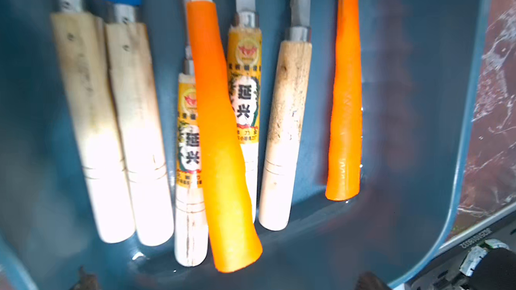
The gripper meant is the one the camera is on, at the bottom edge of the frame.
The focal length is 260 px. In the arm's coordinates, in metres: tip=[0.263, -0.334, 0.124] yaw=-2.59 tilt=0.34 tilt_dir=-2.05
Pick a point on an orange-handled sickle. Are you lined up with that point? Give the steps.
Orange-handled sickle: pixel (219, 146)
Going straight down, the gripper lands at: (192, 182)
Gap right in the picture ≈ 0.014 m
Gap up in the picture ≈ 0.028 m
Picture right, in the arm's axes = (cos(yaw), sin(yaw)) = (cos(-2.59), sin(-2.59)) = (-0.852, -0.524)
Picture up, in the arm's axes = (-sin(yaw), cos(yaw)) = (0.524, -0.852)
Move = gap right · picture right + gap up · picture up = 0.014 · (-0.852, -0.524) + 0.028 · (0.524, -0.852) = (0.003, -0.031) m
New position = tip + move = (0.263, -0.334) + (0.003, -0.031) = (0.266, -0.365) m
Distance to move = √(0.003² + (-0.031)²) = 0.031 m
Lined up (within 0.02 m)? 0.031 ≥ 0.02, so no
